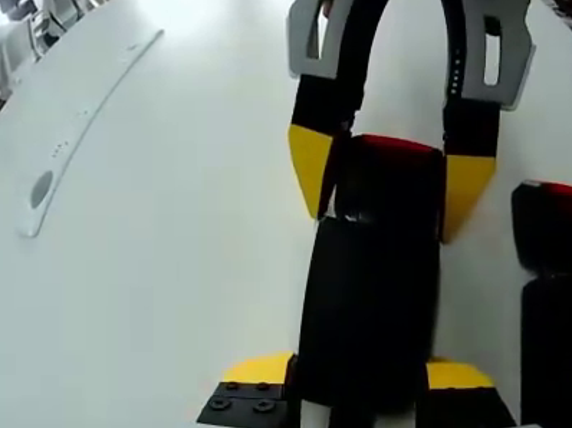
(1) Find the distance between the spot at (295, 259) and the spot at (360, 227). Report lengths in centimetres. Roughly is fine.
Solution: roughly 4cm
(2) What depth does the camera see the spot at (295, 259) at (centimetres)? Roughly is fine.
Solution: 15cm.
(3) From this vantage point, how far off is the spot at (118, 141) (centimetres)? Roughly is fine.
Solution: The camera is 23cm from the spot at (118, 141).
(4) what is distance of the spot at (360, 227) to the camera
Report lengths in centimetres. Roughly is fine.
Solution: Maybe 12cm.
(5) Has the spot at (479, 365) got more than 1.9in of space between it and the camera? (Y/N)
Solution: Y
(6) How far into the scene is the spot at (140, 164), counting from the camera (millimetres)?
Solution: 209mm.
